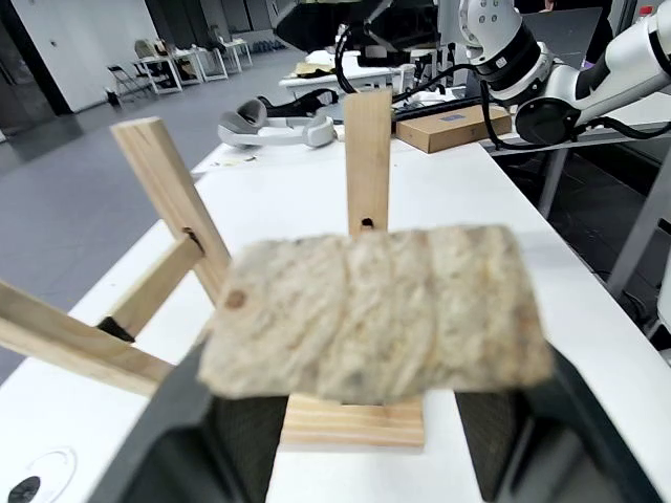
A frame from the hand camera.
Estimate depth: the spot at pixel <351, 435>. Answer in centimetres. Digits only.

25.7

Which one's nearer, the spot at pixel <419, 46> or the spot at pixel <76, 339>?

spot at pixel <76, 339>

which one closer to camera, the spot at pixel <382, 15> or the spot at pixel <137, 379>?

spot at pixel <137, 379>

